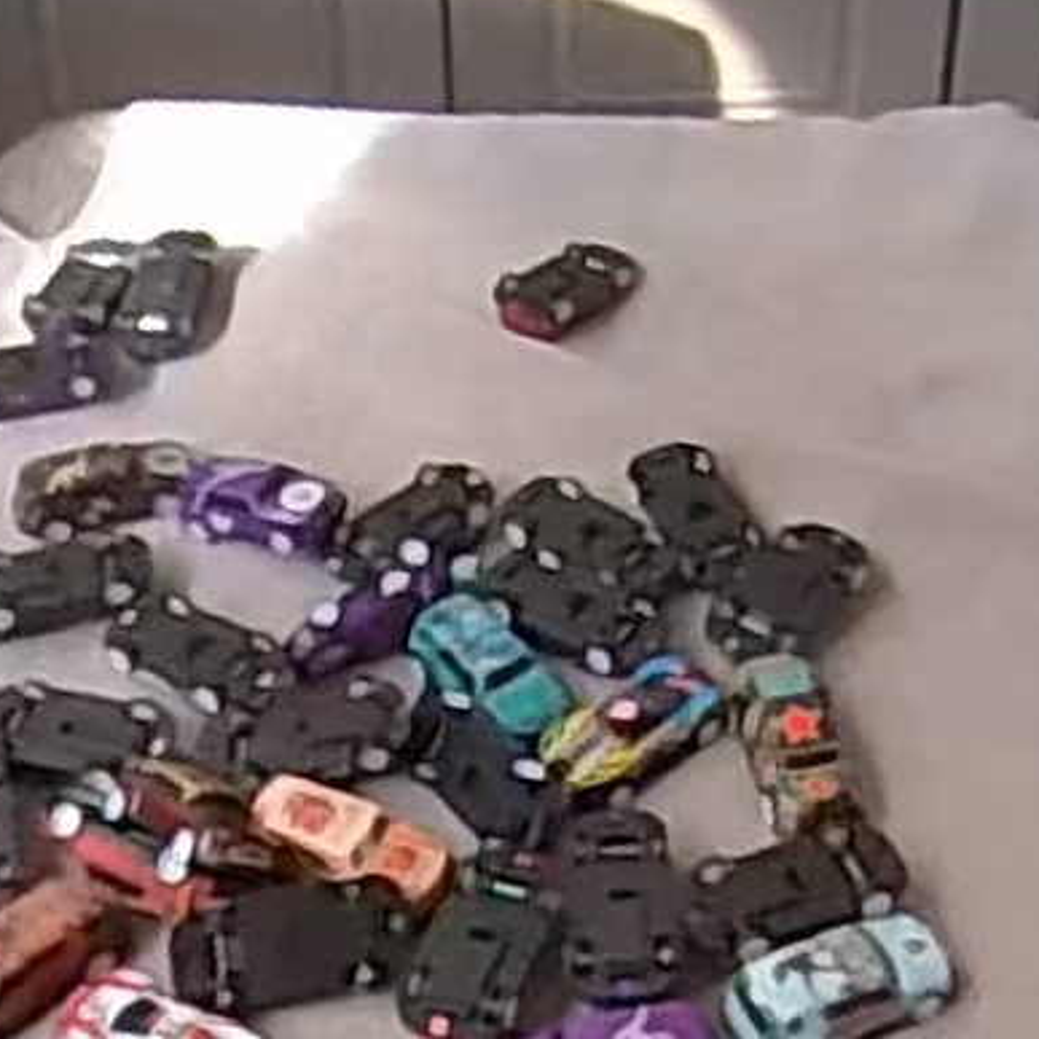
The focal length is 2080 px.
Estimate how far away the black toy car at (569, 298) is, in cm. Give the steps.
Edge pixels: (499, 322), (637, 259)
Physical span ≈ 6.1 cm
Apparent span = √((637 - 499)² + (322 - 259)²) = 152 px
Distance from the camera = focal length × physical span / apparent span = 2080 × 6.1 / 152 = 83.5 cm
